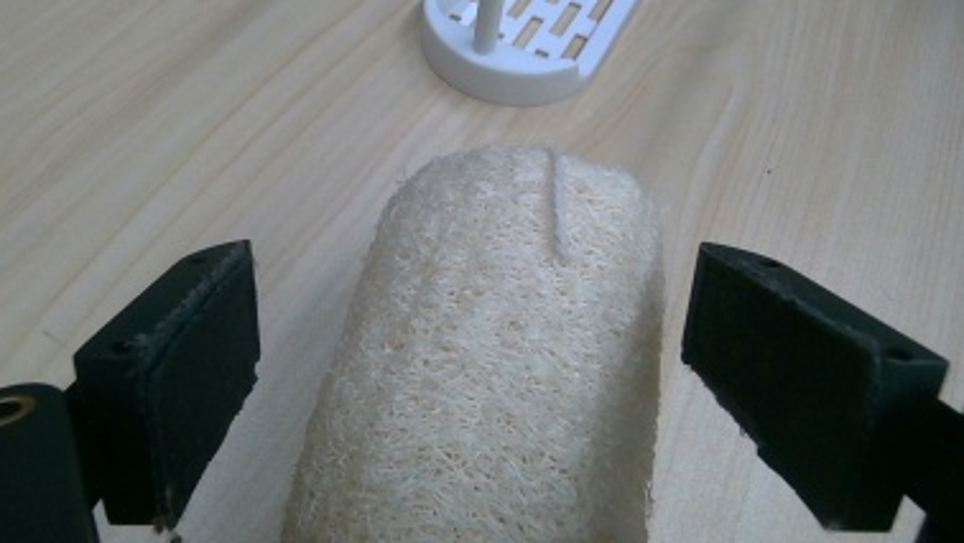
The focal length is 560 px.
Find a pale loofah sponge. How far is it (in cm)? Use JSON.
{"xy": [480, 434], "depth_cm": 8.1}
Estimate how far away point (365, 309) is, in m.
0.099
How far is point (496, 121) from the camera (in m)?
0.188
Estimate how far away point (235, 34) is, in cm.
20.6
